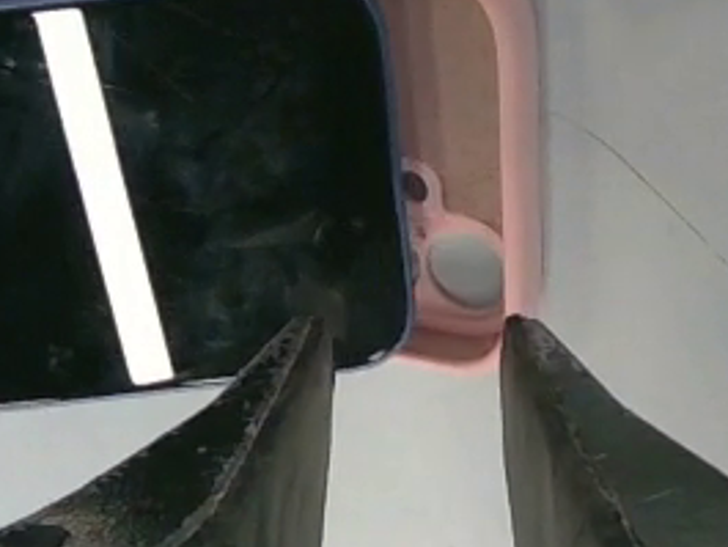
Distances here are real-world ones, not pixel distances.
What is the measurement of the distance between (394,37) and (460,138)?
20 mm

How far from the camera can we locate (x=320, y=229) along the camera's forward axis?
0.595 ft

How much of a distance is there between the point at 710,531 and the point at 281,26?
0.12 m

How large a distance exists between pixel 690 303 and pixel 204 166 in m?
0.08

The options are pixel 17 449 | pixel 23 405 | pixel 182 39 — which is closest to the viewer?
pixel 182 39

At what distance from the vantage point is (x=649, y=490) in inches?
3.39

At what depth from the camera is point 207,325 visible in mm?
188

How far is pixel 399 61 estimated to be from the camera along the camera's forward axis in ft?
0.58

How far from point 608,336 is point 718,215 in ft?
0.11

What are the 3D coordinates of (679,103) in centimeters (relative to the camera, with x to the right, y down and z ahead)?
(4.9, -2.7, 16.4)

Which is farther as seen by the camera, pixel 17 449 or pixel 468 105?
pixel 17 449

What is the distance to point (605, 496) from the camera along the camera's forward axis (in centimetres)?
8.5

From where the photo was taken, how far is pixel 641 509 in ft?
0.27

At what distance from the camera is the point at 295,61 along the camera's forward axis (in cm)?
17.3

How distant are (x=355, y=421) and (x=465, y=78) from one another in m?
0.10

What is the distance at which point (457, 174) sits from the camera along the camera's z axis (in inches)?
7.22

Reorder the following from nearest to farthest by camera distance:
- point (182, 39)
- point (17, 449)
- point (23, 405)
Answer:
point (182, 39)
point (23, 405)
point (17, 449)

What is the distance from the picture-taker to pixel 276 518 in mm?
94

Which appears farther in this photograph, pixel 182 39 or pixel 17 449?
pixel 17 449

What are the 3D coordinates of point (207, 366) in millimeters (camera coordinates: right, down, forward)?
(-27, 16, 191)

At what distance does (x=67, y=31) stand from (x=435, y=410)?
10.6 cm

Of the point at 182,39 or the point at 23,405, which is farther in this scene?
the point at 23,405

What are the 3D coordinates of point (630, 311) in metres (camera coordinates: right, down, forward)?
(0.046, 0.007, 0.186)
